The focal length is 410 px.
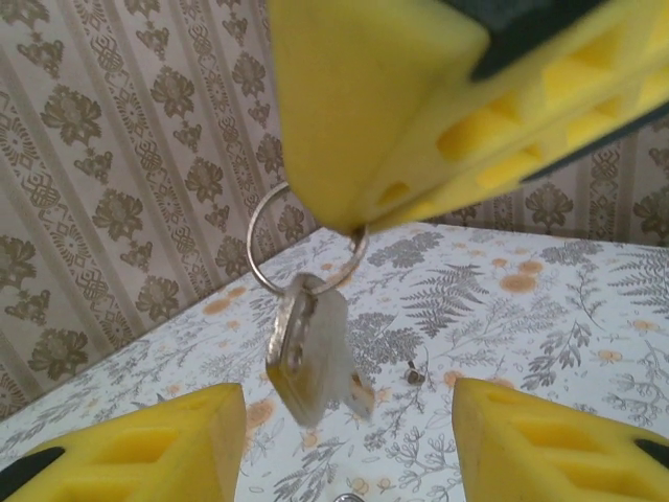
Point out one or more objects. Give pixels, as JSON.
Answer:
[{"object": "wire ring", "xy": [252, 247]}]

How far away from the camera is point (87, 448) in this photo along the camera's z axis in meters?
0.07

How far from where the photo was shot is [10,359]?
49.1 centimetres

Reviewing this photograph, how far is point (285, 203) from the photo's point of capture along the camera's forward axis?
0.78m

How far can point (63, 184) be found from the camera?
1.674 feet

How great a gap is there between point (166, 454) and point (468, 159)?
0.06m

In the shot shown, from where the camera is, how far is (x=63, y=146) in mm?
506

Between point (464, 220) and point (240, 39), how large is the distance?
0.49 metres

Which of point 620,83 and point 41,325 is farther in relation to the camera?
point 41,325

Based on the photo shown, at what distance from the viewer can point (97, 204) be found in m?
0.54

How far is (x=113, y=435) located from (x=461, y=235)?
60.9 cm

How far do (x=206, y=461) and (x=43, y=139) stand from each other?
0.56m

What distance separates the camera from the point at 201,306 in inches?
23.83

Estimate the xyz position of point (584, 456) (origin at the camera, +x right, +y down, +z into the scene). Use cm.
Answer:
(3.7, 3.1, 6.0)

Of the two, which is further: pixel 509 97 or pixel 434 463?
pixel 434 463

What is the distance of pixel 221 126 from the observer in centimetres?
65.8

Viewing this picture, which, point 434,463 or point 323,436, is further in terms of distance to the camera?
point 323,436

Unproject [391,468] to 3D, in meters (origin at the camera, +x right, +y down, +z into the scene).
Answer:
(0.040, 0.164, 0.306)
